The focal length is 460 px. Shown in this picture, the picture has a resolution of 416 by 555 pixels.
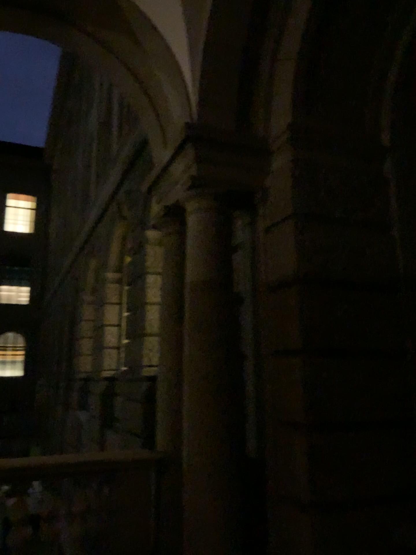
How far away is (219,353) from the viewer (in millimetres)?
3426

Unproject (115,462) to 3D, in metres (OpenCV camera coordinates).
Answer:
(-0.72, 1.49, 3.63)

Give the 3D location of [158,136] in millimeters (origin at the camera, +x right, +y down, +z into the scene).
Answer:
(-471, -1299, 4469)

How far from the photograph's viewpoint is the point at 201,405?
331 cm

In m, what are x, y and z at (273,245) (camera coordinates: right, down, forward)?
(0.52, -0.21, 3.69)

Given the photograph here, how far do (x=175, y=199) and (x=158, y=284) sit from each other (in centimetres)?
80

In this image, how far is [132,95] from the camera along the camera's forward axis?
4695mm

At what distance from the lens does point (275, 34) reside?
3.92 meters

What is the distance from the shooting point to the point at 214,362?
3.39m

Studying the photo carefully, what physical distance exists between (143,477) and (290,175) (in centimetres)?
267

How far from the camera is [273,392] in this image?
3.52m

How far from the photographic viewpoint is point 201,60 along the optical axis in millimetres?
3744

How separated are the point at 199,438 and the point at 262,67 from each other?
3046mm

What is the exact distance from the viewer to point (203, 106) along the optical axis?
379 cm

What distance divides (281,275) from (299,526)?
1735mm

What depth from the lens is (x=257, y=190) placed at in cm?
391

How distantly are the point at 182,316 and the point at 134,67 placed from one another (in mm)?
2414
